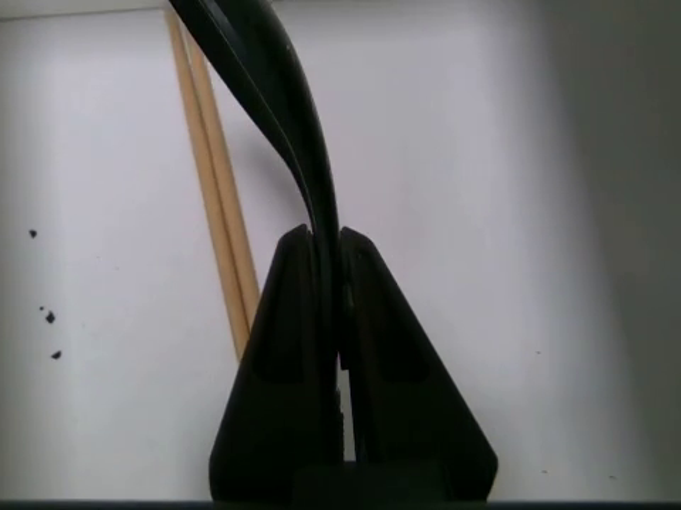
**How far from the camera would you say pixel x=118, y=245 is? (in cm) Digits only.**
18.5

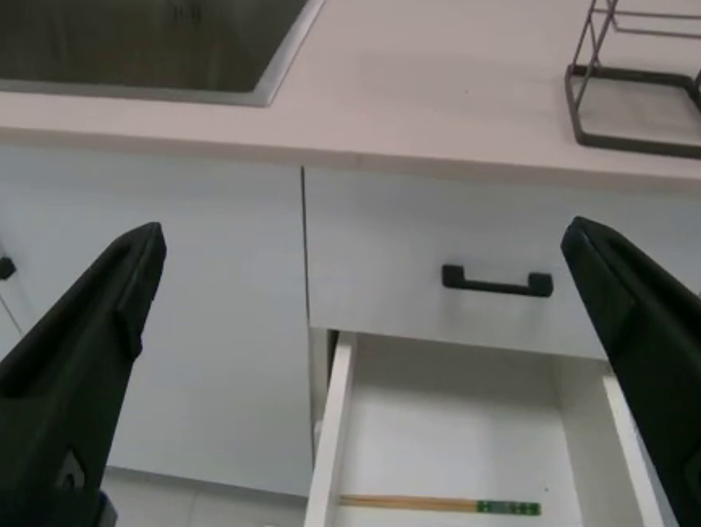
**How far from the camera would you say pixel x=324, y=446 is? (in cm) Digits only.**
54.3

